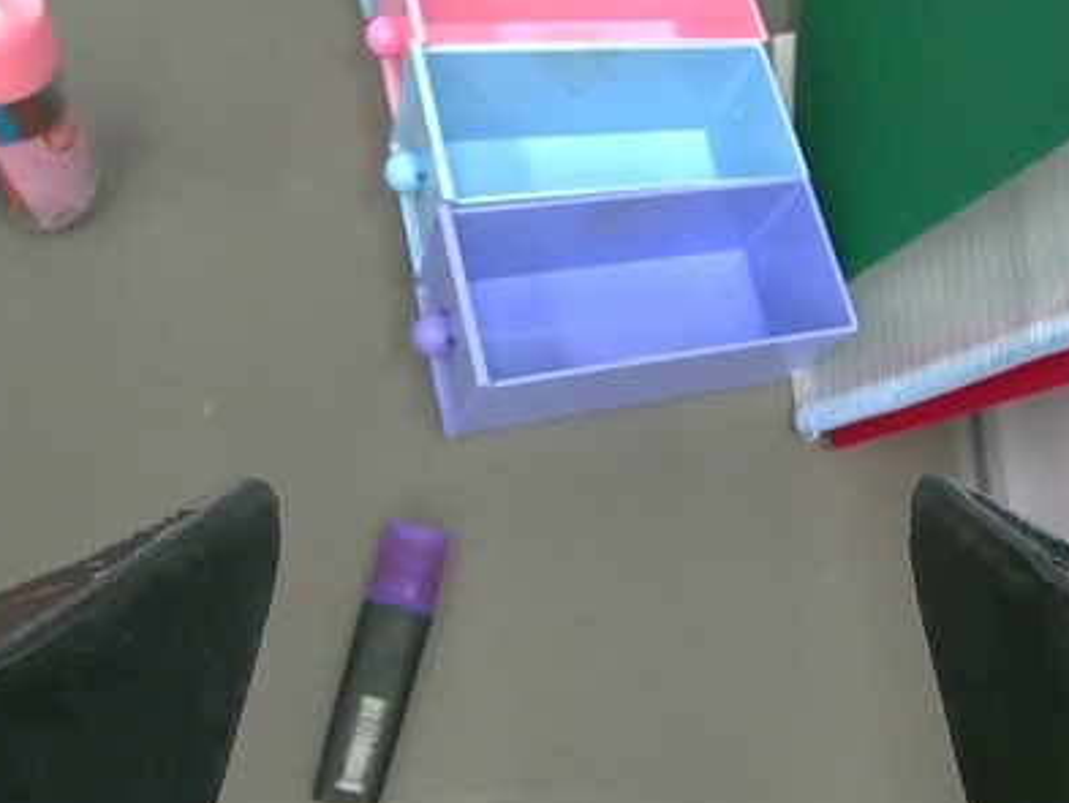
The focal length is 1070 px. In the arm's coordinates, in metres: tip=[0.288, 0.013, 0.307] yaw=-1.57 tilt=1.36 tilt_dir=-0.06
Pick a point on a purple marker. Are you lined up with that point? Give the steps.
Purple marker: pixel (403, 589)
Spot straight below the gripper: (392, 744)
Offset right in the picture ≈ -0.001 m
Offset up in the picture ≈ 0.056 m
Picture right, in the arm's axes = (cos(yaw), sin(yaw)) = (cos(-1.57), sin(-1.57)) = (0.001, -1.000)
Picture up, in the arm's axes = (-sin(yaw), cos(yaw)) = (1.000, 0.001)
Move = offset right · picture right + offset up · picture up = -0.001 · (0.001, -1.000) + 0.056 · (1.000, 0.001) = (0.056, 0.001) m
Goal = tip + move = (0.288, 0.013) + (0.056, 0.001) = (0.344, 0.014) m
Length of the move = √(0.056² + 0.001²) = 0.056 m
Lined up (within 0.02 m)? 0.056 ≥ 0.02, so no
